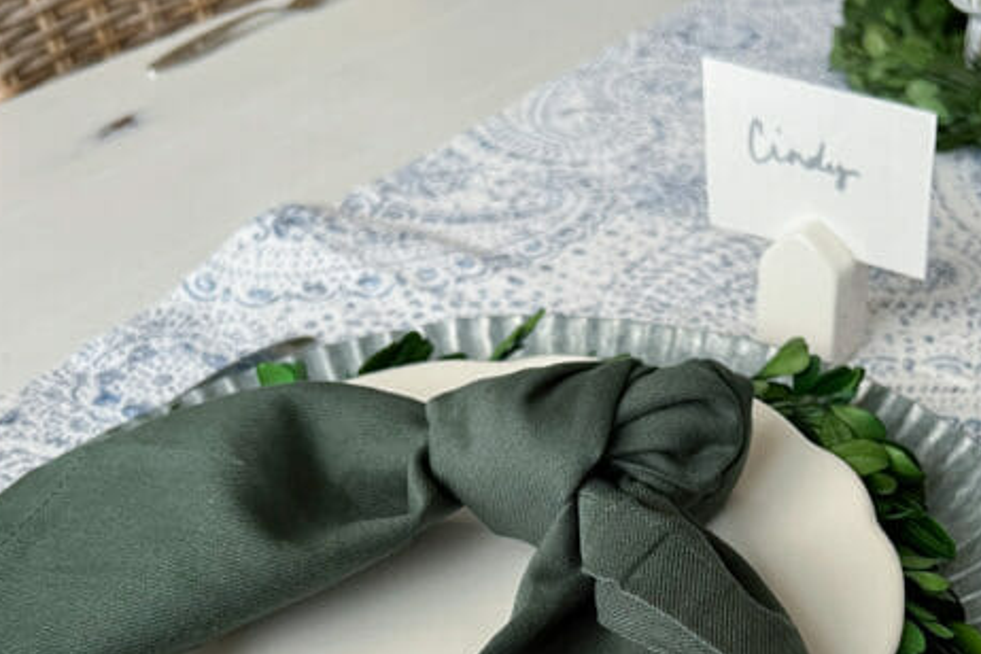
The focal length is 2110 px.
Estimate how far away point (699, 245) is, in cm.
86.2
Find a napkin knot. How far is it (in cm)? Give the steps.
Position in the image: (587, 438)
Endpoints: (412, 472), (748, 421)
Apparent size = √((748 - 412)² + (472 - 421)²) = 340 px
Real size ≈ 8.8 cm
Distance from the camera = focal length × real size / apparent size = 2110 × 8.8 / 340 = 54.6 cm
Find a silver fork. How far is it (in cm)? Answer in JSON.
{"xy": [249, 15], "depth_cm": 112.3}
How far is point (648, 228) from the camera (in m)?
0.879
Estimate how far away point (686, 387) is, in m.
0.551
